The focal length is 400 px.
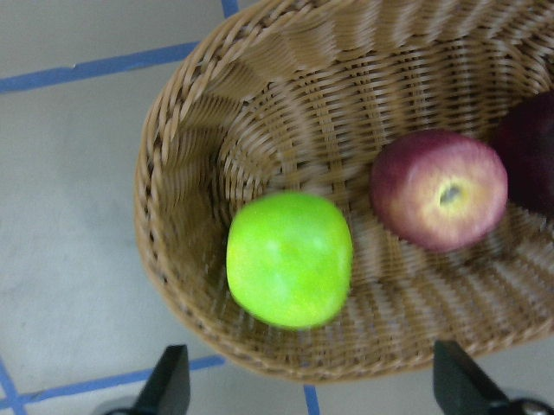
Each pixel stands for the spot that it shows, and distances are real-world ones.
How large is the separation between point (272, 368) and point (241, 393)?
10.5 cm

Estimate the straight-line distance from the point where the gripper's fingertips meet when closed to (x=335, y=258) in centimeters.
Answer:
8.1

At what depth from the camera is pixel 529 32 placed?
0.264 meters

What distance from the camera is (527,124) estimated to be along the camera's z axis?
247 millimetres

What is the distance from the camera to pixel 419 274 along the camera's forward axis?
30.6cm

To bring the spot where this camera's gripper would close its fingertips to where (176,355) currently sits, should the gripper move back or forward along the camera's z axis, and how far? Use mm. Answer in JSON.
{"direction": "back", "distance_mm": 25}

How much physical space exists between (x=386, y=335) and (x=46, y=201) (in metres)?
0.255

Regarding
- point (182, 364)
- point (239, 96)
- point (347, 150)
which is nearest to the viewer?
point (182, 364)

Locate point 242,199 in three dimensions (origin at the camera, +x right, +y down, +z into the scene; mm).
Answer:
(-26, -6, 286)

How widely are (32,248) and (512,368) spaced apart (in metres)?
0.406

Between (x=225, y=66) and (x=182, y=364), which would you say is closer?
(x=182, y=364)

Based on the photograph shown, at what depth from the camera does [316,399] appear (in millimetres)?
347

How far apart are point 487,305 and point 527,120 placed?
0.132 m

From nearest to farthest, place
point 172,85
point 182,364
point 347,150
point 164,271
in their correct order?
1. point 182,364
2. point 172,85
3. point 164,271
4. point 347,150

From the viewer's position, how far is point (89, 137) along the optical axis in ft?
0.892

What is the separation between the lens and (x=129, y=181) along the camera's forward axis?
282 millimetres

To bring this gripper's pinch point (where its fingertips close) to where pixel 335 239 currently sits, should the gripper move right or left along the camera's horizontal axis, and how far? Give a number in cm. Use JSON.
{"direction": "right", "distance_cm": 2.1}

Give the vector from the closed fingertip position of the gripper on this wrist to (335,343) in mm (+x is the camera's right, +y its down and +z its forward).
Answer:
(27, 36, 118)

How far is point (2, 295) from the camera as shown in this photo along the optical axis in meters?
0.297

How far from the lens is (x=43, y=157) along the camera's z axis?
0.273 m

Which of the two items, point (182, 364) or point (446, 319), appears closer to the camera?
point (182, 364)

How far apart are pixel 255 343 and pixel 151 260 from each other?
87 mm

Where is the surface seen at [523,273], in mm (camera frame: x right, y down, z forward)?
(184, 50, 303)

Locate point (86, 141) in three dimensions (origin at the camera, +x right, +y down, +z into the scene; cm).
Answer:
(-13.1, -4.5, 27.3)

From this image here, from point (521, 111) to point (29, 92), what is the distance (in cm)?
31.8

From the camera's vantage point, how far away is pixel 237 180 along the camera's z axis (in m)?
0.283
